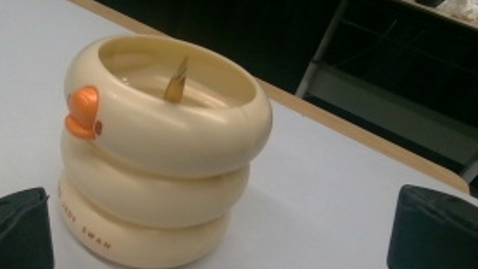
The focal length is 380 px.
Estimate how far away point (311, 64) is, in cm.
166.9
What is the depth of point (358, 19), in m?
1.548
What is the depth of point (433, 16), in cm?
96.3
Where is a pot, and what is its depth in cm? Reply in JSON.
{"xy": [168, 159], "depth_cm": 15.6}
